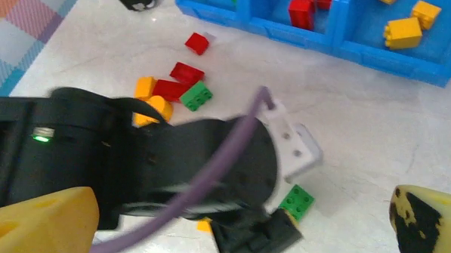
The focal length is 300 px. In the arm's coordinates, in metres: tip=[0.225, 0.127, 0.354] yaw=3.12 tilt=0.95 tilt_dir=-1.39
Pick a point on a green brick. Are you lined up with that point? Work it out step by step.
Green brick: at (199, 93)
Spot straight below the gripper: (311, 229)
Offset right in the picture ≈ -0.159 m
Offset up in the picture ≈ 0.207 m
Picture right, in the arm's axes = (cos(yaw), sin(yaw)) = (cos(3.12), sin(3.12)) = (-1.000, 0.022)
Picture up, in the arm's axes = (-sin(yaw), cos(yaw)) = (-0.022, -1.000)
Move = offset right × picture right + offset up × picture up = -0.159 × (-1.000, 0.022) + 0.207 × (-0.022, -1.000) = (0.154, -0.210) m
New position = tip + move = (0.225, 0.127) + (0.154, -0.210) = (0.379, -0.083) m
Length of the move = √(0.154² + (-0.210)²) = 0.260 m
Lined up (within 0.02 m)? 0.260 ≥ 0.02, so no
